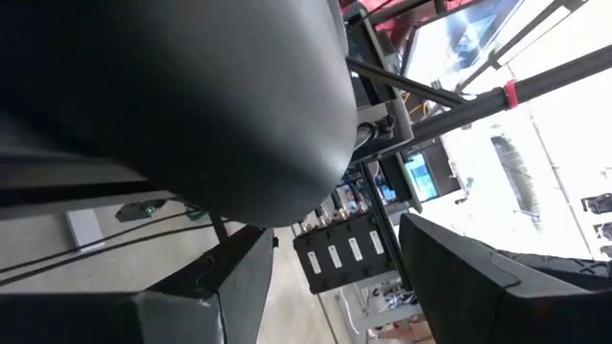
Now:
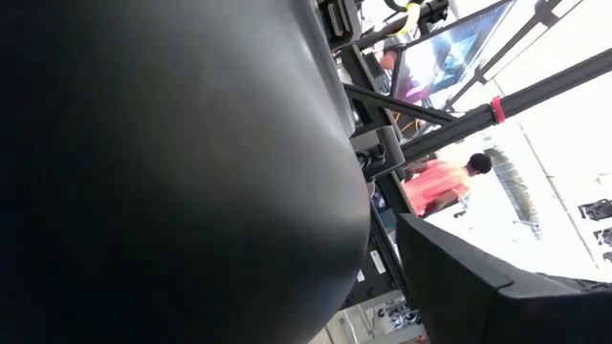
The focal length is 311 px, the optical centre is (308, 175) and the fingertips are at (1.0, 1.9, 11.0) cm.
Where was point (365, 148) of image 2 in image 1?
[373, 120]
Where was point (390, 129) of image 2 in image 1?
[400, 102]
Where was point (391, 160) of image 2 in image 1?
[399, 135]
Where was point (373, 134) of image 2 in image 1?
[381, 106]
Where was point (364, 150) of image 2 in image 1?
[372, 121]
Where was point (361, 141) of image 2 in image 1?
[369, 114]
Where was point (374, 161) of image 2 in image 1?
[381, 135]
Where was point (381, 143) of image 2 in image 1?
[390, 114]
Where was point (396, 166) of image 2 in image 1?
[403, 144]
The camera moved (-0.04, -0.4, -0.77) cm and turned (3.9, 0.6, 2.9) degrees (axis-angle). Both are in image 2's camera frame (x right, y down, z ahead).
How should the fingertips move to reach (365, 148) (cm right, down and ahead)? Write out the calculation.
In image 1: (373, 120)
Lens distortion: small
Without the rotation = (373, 120) rotated by (-3.9, -0.6, -2.9) degrees = (367, 139)
Shift in y = 139 - 148 = -9 px, too small to triangulate
Depth by eye ≈ 17.8 cm
Right of the camera = (x - centre x) × depth / focal length = (365 - 308) × 17.8 / 311 = 3.3 cm
Down from the camera = (y - centre y) × depth / focal length = (148 - 175) × 17.8 / 311 = -1.5 cm
Offset = (right, down, depth) - fingertips = (3.3, -1.5, 17.8) - (1.0, 1.9, 11.0) = (2.3, -3.4, 6.8) cm
Between the fingers? no
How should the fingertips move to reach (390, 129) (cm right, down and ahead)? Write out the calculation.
In image 1: (400, 102)
Lens distortion: small
Without the rotation = (400, 102) rotated by (-3.9, -0.6, -2.9) degrees = (392, 120)
Shift in y = 120 - 129 = -9 px, too small to triangulate
Depth by eye ≈ 19.3 cm
Right of the camera = (x - centre x) × depth / focal length = (390 - 308) × 19.3 / 311 = 5.1 cm
Down from the camera = (y - centre y) × depth / focal length = (129 - 175) × 19.3 / 311 = -2.9 cm
Offset = (right, down, depth) - fingertips = (5.1, -2.9, 19.3) - (1.0, 1.9, 11.0) = (4.1, -4.8, 8.3) cm
Between the fingers? no
